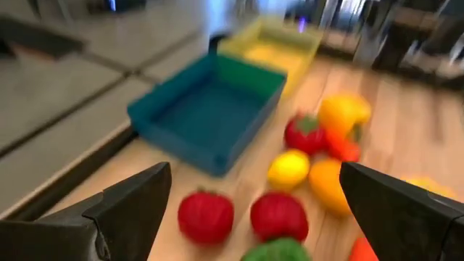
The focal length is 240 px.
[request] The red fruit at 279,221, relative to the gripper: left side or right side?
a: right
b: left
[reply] a: right
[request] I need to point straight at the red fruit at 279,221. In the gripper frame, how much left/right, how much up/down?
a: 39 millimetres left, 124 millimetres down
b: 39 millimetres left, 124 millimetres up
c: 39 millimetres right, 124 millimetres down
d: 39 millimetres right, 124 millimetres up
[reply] c: 39 millimetres right, 124 millimetres down
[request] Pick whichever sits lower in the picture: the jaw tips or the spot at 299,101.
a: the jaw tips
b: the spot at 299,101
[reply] a: the jaw tips
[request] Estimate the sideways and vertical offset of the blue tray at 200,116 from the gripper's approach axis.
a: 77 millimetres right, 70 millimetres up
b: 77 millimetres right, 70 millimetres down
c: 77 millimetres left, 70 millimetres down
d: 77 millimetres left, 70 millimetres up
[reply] c: 77 millimetres left, 70 millimetres down
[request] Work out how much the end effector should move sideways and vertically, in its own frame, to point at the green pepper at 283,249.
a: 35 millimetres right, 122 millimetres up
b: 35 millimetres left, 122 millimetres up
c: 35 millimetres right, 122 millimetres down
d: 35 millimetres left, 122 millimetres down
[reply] c: 35 millimetres right, 122 millimetres down
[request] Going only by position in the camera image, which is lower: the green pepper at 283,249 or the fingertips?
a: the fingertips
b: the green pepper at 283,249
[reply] b: the green pepper at 283,249
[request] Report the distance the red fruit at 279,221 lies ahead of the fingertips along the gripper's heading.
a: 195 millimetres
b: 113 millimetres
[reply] b: 113 millimetres
